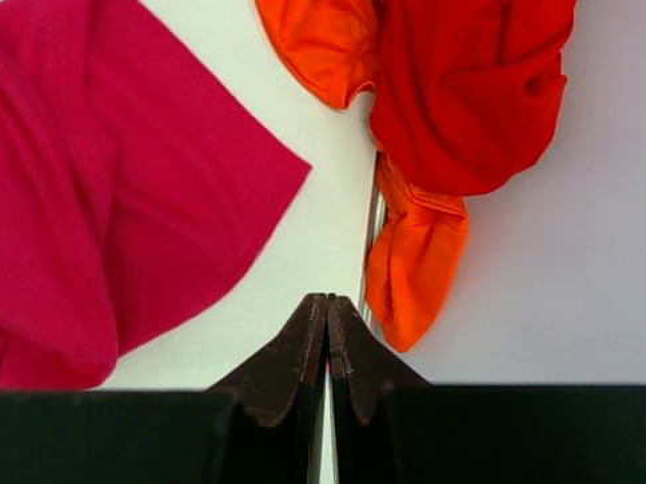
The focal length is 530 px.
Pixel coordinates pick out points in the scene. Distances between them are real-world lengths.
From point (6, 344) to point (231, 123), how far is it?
0.197m

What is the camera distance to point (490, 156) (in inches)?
15.14

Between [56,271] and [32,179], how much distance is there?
0.187 ft

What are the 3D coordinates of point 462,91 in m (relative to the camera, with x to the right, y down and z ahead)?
(0.098, -0.106, 0.366)

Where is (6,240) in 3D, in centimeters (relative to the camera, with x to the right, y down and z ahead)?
(-18.4, -0.1, 30.3)

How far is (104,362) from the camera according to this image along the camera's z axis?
0.339 m

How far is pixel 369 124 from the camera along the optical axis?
43.7 cm

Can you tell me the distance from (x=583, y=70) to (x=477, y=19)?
94 millimetres

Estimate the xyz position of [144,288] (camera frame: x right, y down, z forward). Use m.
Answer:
(-0.118, 0.031, 0.349)

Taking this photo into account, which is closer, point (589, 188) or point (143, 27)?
point (143, 27)

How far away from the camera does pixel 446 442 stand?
33mm

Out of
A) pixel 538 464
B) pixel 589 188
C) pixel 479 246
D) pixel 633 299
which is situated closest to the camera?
pixel 538 464

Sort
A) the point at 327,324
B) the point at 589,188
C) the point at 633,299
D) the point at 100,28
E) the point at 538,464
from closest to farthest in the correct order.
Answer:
the point at 538,464, the point at 327,324, the point at 100,28, the point at 633,299, the point at 589,188

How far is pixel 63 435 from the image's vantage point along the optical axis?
0.107 feet

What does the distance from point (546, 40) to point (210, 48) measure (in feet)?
0.747

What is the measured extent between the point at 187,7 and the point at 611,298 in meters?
0.342

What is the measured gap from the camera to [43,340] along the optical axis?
0.312 metres

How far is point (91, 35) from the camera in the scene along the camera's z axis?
31.5cm

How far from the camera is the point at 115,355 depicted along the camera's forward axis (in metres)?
0.341

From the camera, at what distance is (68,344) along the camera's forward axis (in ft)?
1.062

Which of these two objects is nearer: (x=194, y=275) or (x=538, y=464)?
(x=538, y=464)

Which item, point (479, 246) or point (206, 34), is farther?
point (479, 246)

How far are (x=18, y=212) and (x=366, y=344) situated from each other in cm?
27.9
